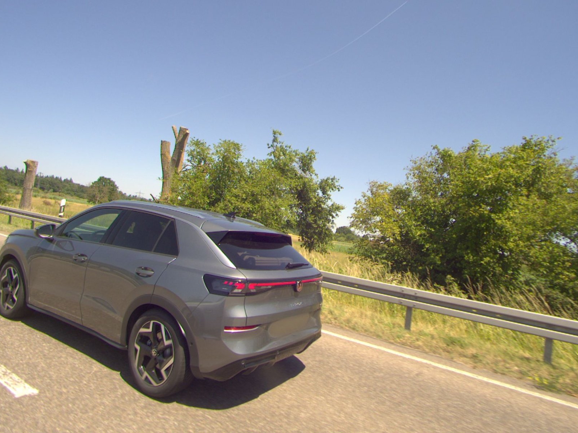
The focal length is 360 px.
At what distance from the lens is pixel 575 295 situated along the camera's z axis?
25.0 ft

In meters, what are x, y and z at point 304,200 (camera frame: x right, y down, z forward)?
(1.15, -1.12, 26.33)

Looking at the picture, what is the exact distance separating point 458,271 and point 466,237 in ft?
8.07

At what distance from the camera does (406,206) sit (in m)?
16.4

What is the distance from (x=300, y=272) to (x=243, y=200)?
13791 mm

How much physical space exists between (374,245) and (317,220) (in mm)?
11782

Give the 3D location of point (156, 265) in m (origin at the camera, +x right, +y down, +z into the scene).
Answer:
(-1.11, 0.40, 3.03)

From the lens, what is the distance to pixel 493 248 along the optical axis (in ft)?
41.9

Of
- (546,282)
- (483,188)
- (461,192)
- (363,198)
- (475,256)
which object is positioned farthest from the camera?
(363,198)

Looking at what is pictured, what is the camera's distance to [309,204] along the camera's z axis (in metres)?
24.3

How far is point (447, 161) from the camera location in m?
14.8

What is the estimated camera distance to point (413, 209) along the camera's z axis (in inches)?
659

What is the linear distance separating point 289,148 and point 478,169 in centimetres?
1381

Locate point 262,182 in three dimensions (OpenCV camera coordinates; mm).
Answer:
(-1124, -1389, 15055)

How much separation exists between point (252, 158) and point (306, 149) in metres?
8.82

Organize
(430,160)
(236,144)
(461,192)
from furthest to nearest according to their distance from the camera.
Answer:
1. (236,144)
2. (430,160)
3. (461,192)

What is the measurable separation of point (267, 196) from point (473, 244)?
29.0 feet

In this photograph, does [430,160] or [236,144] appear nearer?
[430,160]

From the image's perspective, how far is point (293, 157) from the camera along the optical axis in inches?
923

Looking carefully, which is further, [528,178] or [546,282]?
[528,178]

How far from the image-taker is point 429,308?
5746 mm

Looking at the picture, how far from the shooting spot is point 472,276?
14.3 meters

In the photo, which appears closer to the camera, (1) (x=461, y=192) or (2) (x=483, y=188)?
(2) (x=483, y=188)
